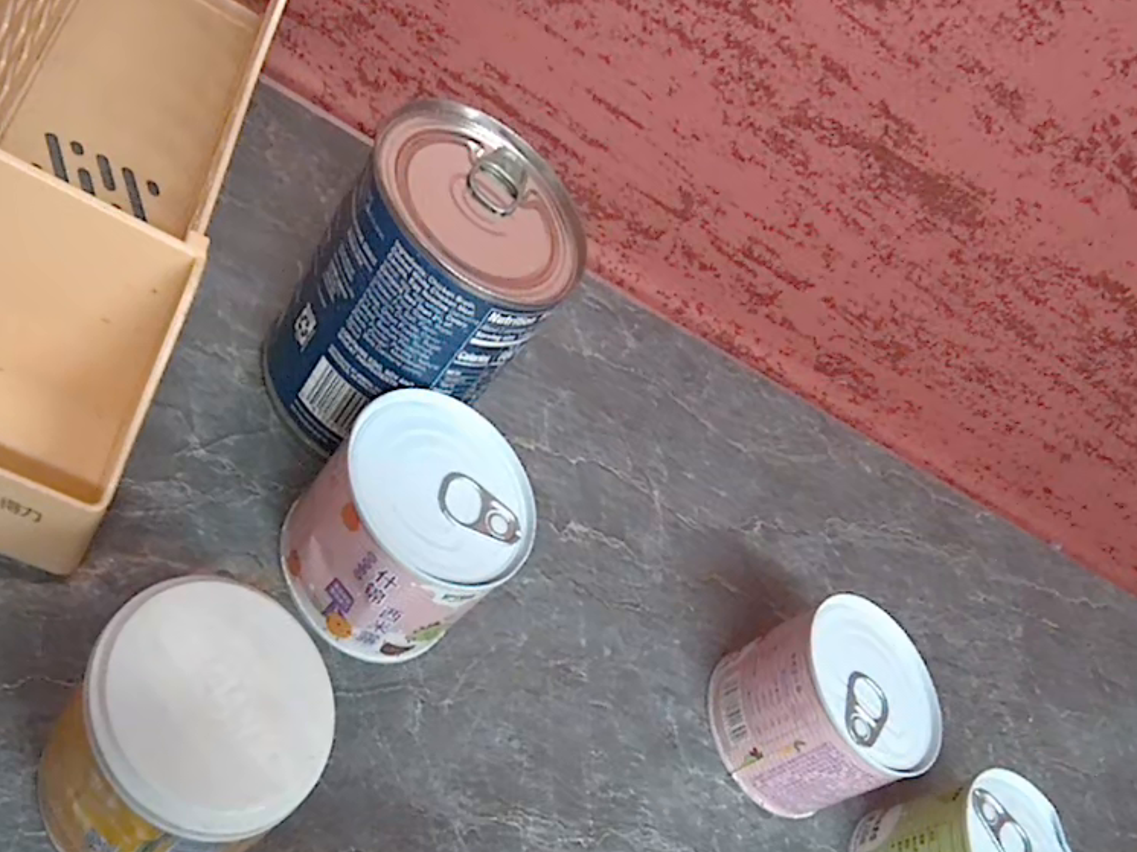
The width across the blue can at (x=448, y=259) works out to 7.4 centimeters.
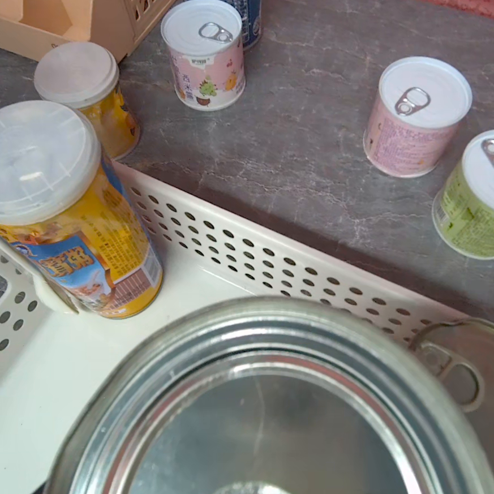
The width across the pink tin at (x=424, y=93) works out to 6.9 centimeters.
